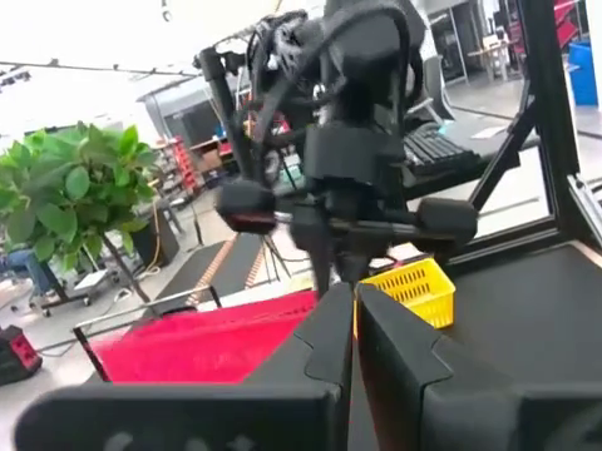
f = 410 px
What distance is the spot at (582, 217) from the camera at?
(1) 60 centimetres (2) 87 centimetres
1
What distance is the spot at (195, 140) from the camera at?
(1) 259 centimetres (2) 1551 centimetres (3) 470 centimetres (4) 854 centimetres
3
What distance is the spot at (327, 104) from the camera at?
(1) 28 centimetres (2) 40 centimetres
1
